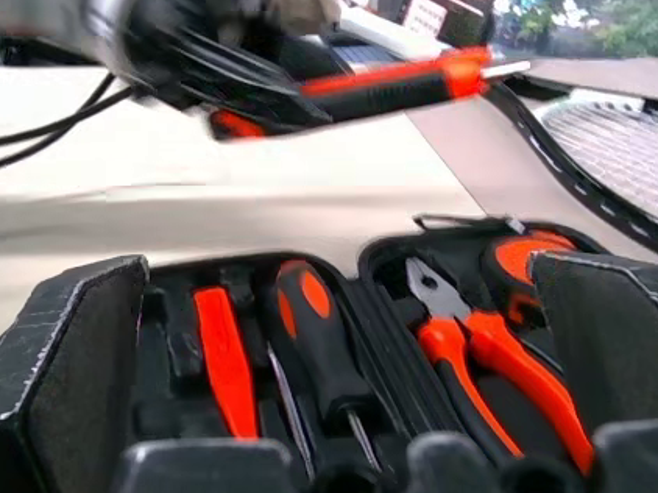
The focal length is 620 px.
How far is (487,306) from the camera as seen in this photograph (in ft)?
1.00

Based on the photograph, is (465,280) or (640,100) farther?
(640,100)

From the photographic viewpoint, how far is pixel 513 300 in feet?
0.98

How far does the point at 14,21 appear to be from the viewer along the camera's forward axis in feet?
0.94

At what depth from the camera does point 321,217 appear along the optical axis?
401 mm

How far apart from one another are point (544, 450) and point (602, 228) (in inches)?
8.68

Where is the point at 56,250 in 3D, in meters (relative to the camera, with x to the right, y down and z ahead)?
(-0.158, 0.002, 0.350)

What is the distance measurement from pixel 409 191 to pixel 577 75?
1.133 ft

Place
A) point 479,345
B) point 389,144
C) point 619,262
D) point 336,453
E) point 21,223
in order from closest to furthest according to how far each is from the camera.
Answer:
point 619,262
point 336,453
point 479,345
point 21,223
point 389,144

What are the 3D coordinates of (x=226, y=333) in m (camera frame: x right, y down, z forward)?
(-0.046, 0.039, 0.274)

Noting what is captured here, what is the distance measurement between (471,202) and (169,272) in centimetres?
22.6

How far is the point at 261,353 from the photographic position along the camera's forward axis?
10.78 inches

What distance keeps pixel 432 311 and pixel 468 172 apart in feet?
0.68

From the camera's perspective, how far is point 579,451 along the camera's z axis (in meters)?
0.23

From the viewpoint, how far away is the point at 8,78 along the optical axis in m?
0.56

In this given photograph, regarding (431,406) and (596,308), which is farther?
(431,406)

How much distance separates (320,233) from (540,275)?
286 mm

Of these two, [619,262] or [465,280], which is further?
[465,280]

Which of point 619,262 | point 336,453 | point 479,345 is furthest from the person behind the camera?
point 479,345

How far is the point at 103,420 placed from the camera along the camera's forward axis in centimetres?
7.4

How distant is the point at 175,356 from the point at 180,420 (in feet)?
0.10

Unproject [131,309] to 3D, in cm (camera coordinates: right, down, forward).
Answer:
(-3.0, 1.0, 9.3)

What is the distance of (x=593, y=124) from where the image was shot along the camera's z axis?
1.758 feet
